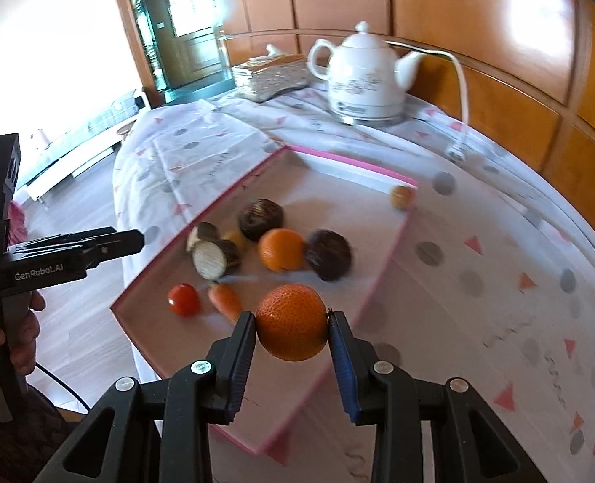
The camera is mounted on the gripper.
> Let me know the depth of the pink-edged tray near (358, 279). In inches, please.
The camera is 8.8 inches from the pink-edged tray near (358, 279).
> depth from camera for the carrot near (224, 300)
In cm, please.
Depth: 20.1 centimeters.
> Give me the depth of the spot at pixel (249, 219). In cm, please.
Maybe 25.4 centimeters.
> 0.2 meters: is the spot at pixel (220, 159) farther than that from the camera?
yes
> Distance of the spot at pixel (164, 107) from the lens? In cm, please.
Looks like 60.5 centimeters.
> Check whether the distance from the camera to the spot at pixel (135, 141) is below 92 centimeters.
yes
